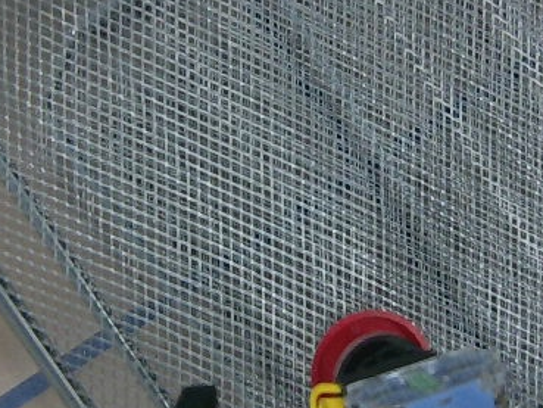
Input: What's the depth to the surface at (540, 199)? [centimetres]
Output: 31.8 centimetres
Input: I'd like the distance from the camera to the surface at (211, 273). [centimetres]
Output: 31.9 centimetres
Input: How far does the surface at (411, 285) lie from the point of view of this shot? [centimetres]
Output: 31.9 centimetres
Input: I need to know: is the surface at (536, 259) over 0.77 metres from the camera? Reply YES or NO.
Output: NO
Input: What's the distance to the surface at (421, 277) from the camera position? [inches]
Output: 12.6 inches
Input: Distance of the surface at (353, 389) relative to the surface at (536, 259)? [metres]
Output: 0.167 metres
